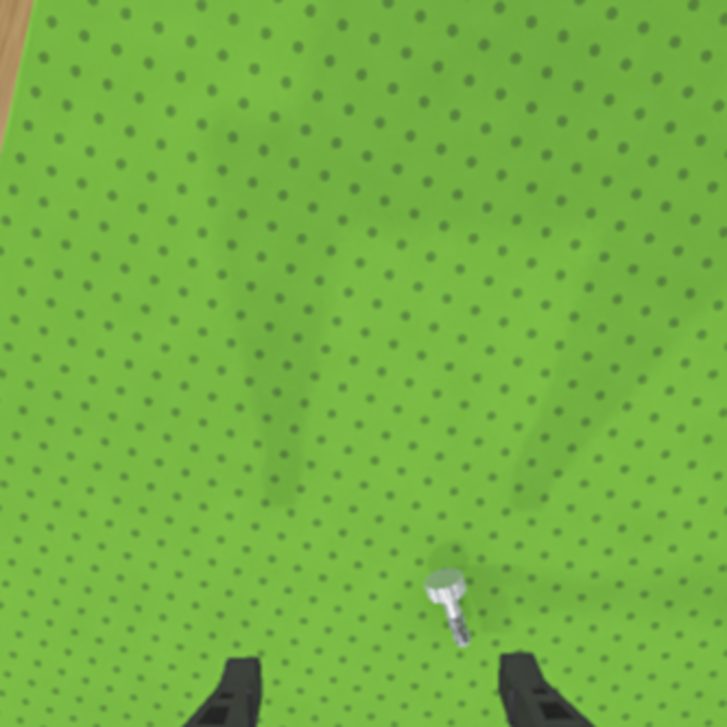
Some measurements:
How far would the fingers have to move in a straight line to touch the bolt at (x=448, y=592)? I need it in cm. Digits only. 3.6
relative position of the point at (x=101, y=149) wrt fingertips in gripper coords
I need it in cm. 7.5 left, then 13.3 up, then 4.1 forward
to point at the point at (x=1, y=725) how must the gripper move in left right and up down
I need it in cm. 13.2 left, then 5.7 down
Along the tool's pointing axis, how far past the tip is the point at (x=1, y=725)? I need it in cm. Digits only. 4.5
What's the sideways correction so the jaws line up with the point at (x=699, y=483)? I need it in cm. 9.6 right
Along the approach direction, how far must the gripper still advance to reach the point at (x=699, y=483)? I need it in cm. Digits only. 3.7
I want to point straight at the point at (x=699, y=483). In my camera view, up or down? up
